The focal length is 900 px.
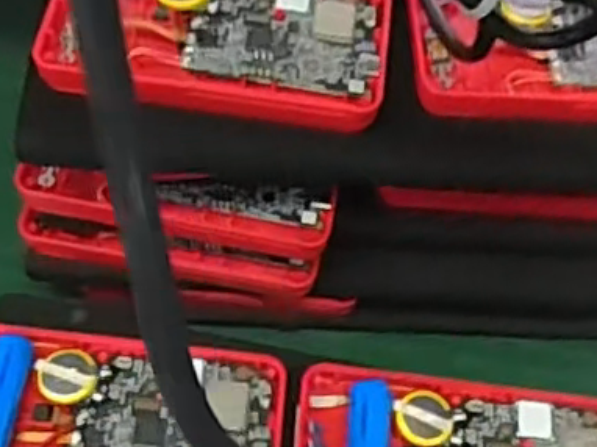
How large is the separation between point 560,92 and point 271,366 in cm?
14.1

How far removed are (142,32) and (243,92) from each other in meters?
0.04

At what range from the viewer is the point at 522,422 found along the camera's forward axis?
32.0 cm

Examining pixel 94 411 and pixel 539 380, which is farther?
pixel 539 380

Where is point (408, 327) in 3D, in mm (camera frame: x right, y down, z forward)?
(49, 46, 398)

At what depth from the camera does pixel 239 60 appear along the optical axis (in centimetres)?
31.5

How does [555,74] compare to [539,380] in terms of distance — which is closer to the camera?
[555,74]

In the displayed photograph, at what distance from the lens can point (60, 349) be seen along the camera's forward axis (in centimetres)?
31.6

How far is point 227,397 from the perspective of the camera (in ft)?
1.02

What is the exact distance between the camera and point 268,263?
1.163 ft

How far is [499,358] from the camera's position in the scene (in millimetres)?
391

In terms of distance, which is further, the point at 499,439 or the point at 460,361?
the point at 460,361

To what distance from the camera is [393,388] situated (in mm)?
318

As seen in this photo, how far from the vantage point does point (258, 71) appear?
31.4 centimetres

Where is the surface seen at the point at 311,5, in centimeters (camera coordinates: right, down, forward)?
(0.5, -8.0, 33.1)

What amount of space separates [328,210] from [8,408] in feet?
0.44

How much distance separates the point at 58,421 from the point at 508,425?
0.516 feet

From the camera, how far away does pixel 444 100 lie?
1.042 ft

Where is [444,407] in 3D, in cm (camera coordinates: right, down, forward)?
(5.2, 6.5, 31.8)

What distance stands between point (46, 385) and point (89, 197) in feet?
0.24

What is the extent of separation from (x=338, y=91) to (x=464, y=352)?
14.2 centimetres
